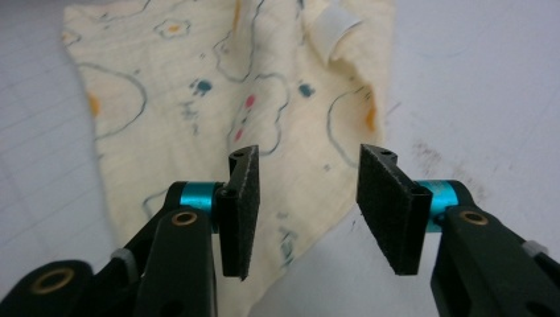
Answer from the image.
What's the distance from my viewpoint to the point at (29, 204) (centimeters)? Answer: 14.9 centimetres
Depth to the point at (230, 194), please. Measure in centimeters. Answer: 7.6 centimetres
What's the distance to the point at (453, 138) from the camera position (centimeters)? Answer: 18.4 centimetres
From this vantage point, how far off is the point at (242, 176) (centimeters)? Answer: 8.2 centimetres
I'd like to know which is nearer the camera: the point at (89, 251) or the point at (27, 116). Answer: the point at (89, 251)
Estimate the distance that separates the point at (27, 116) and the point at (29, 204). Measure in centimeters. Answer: 6.9 centimetres
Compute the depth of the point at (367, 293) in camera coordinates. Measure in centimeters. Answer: 12.9 centimetres
